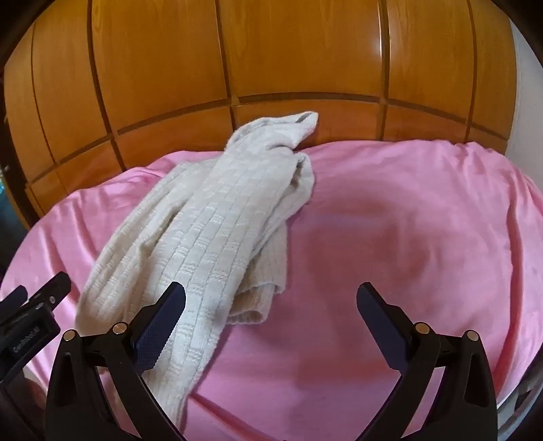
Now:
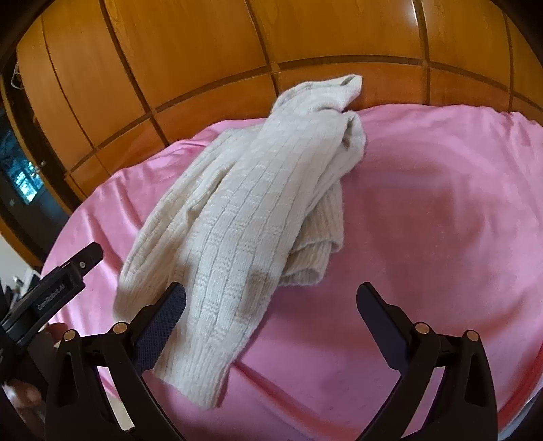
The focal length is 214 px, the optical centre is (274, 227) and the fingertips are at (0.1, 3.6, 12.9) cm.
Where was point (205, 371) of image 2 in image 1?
[165, 402]
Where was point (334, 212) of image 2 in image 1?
[277, 255]
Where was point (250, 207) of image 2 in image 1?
[199, 250]
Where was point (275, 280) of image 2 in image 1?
[223, 320]
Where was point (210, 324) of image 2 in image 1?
[166, 359]
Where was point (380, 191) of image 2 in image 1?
[325, 232]
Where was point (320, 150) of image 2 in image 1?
[268, 192]
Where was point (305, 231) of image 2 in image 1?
[250, 275]
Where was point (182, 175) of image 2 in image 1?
[137, 207]
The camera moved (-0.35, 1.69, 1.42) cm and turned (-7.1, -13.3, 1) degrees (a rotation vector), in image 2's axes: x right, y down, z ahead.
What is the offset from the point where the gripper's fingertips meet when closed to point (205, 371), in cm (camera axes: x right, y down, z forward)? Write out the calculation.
In image 1: (165, 402)
Lens distortion: too large to triangulate
Estimated depth ≈ 15.0 cm
Right of the camera ≈ -6.2 cm
Down from the camera ≈ 12.9 cm
From the fingertips = (right, down, depth) − fingertips = (-6.2, 12.9, 15.0) − (0.1, 3.6, 12.9) = (-6.3, 9.3, 2.1) cm
Between the fingers? no
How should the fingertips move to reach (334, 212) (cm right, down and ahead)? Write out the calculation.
In image 1: (277, 255)
Lens distortion: too large to triangulate
Estimated depth ≈ 20.7 cm
Right of the camera ≈ 6.0 cm
Down from the camera ≈ -1.5 cm
From the fingertips = (right, down, depth) − fingertips = (6.0, -1.5, 20.7) − (0.1, 3.6, 12.9) = (5.9, -5.1, 7.8) cm
Between the fingers? no
